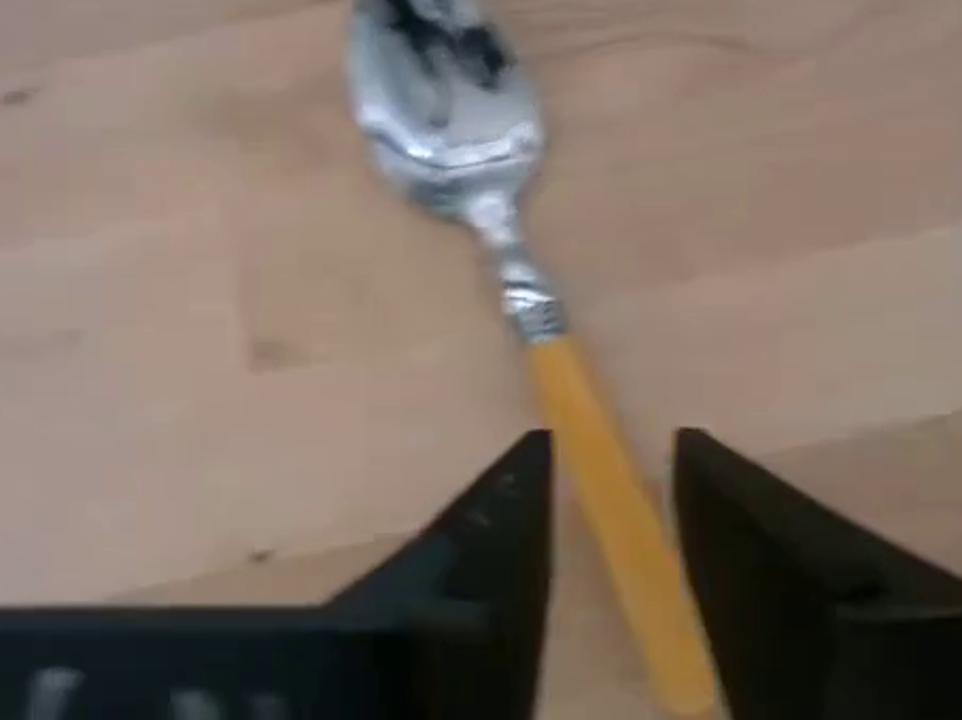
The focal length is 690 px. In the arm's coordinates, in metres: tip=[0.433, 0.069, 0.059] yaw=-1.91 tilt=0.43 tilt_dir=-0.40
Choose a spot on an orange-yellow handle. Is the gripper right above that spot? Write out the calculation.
Orange-yellow handle: pixel (606, 519)
Spot straight below the gripper: (588, 446)
Error right in the picture ≈ 0.004 m
Error up in the picture ≈ -0.018 m
Picture right, in the arm's axes = (cos(yaw), sin(yaw)) = (cos(-1.91), sin(-1.91)) = (-0.333, -0.943)
Picture up, in the arm's axes = (-sin(yaw), cos(yaw)) = (0.943, -0.333)
Move = error right × picture right + error up × picture up = 0.004 × (-0.333, -0.943) + (-0.018) × (0.943, -0.333) = (-0.018, 0.002) m
Target = tip + move = (0.433, 0.069) + (-0.018, 0.002) = (0.415, 0.071) m
Length of the move = √((-0.018)² + 0.002²) = 0.018 m
Lined up (within 0.02 m)? 0.018 < 0.02, so yes
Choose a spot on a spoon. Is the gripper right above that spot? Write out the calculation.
Spoon: pixel (500, 232)
Spot straight below the gripper: (588, 446)
Error right in the picture ≈ -0.021 m
Error up in the picture ≈ 0.050 m
Picture right, in the arm's axes = (cos(yaw), sin(yaw)) = (cos(-1.91), sin(-1.91)) = (-0.333, -0.943)
Picture up, in the arm's axes = (-sin(yaw), cos(yaw)) = (0.943, -0.333)
Move = error right × picture right + error up × picture up = -0.021 × (-0.333, -0.943) + 0.050 × (0.943, -0.333) = (0.054, 0.003) m
Target = tip + move = (0.433, 0.069) + (0.054, 0.003) = (0.487, 0.072) m
Length of the move = √(0.054² + 0.003²) = 0.054 m
Lined up (within 0.02 m)? 0.054 ≥ 0.02, so no
